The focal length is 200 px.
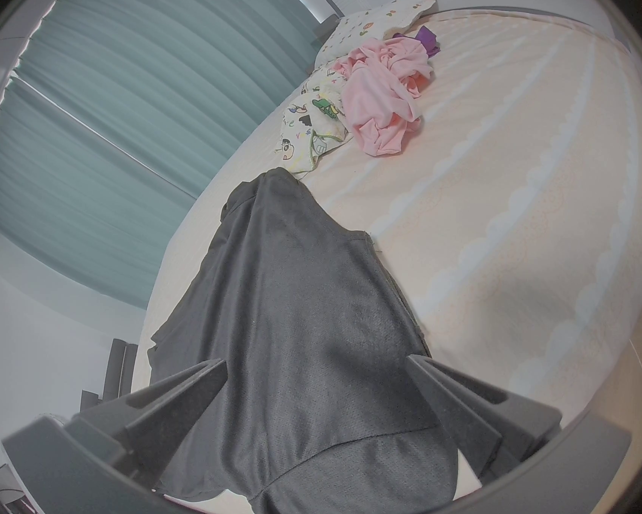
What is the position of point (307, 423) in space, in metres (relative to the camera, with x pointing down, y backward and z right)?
(0.122, -0.115, -0.008)

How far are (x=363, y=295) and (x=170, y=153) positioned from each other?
175.4 centimetres

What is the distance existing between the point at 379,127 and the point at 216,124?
1.539 meters

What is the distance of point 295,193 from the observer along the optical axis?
26.4cm

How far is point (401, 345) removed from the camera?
10.8cm

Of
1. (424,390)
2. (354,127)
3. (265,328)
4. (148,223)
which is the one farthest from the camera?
(148,223)

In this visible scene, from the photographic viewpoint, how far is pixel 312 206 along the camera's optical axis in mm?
232

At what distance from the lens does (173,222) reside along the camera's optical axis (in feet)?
4.886

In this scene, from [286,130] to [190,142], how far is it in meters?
1.416

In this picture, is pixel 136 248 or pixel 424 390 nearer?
pixel 424 390

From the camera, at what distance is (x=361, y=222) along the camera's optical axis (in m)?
0.185

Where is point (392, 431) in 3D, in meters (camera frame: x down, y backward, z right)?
(0.099, -0.084, 0.043)

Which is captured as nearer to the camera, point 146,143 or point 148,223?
point 146,143

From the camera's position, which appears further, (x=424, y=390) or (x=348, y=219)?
(x=348, y=219)

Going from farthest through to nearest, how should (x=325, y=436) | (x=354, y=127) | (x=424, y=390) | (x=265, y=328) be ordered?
(x=354, y=127)
(x=265, y=328)
(x=325, y=436)
(x=424, y=390)

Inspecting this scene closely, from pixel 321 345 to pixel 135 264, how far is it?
2388mm

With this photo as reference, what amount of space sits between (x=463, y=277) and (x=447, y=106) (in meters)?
0.224

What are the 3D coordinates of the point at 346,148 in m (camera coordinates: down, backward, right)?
(-0.159, -0.266, 0.039)

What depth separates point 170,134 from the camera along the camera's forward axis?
106.5 centimetres

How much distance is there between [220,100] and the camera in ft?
3.561

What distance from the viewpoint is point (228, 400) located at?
6.32 inches

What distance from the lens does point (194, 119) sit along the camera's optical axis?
1085 mm

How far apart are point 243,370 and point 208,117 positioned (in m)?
1.664
